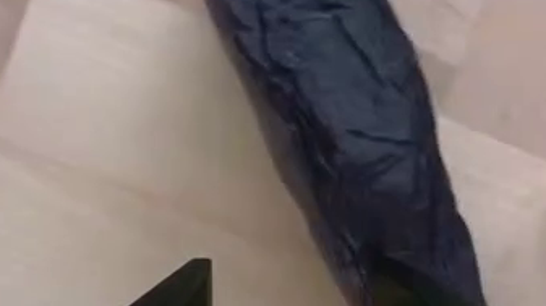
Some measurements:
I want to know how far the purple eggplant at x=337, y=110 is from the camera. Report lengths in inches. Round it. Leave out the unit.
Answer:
4
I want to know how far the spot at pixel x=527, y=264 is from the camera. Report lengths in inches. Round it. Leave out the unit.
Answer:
6
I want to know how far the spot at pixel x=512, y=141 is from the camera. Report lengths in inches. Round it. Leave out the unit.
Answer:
6
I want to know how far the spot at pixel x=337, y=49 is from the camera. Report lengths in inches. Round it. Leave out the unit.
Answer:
4
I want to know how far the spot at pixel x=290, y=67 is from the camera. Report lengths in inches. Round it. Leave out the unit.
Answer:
4
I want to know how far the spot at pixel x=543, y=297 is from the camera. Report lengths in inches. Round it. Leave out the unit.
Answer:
6
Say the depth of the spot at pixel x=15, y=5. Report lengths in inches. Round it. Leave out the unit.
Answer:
5
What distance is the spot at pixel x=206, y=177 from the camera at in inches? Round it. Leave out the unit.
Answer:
5
